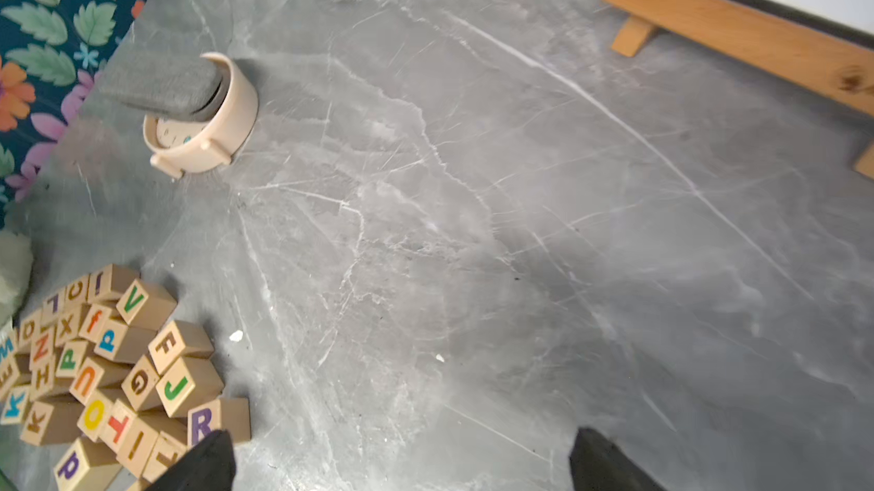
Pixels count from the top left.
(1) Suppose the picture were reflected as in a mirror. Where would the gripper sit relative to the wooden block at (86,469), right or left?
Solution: Left.
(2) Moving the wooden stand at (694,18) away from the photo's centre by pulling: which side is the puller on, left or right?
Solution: Right.
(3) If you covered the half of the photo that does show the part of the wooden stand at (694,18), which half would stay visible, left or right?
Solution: Left.
